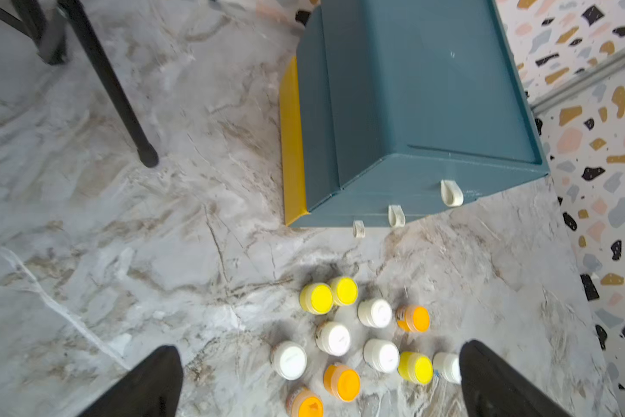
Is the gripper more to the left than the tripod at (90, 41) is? No
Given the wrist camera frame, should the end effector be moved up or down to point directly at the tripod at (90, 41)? Up
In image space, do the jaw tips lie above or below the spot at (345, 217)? Below
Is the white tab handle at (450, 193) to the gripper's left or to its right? Right
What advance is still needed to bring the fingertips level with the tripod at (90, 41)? 0.188 m
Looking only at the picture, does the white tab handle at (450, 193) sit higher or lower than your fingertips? Higher
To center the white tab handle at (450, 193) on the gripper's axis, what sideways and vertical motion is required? Right 0.114 m, down 0.024 m
